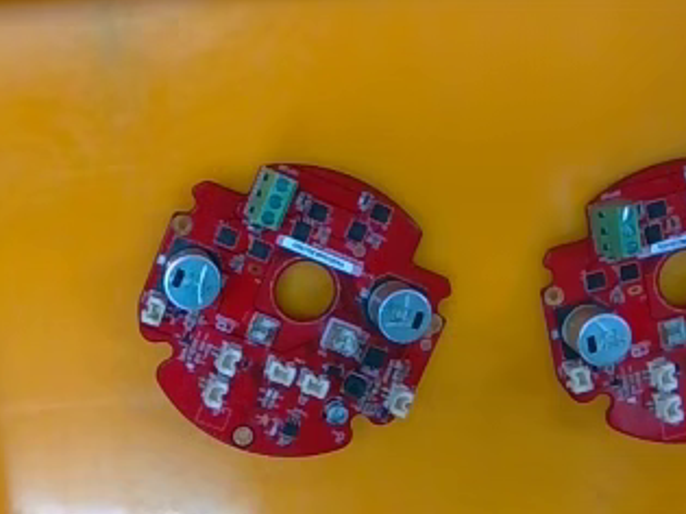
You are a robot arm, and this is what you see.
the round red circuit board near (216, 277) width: 3.6 in
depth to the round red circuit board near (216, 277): 10.0 in
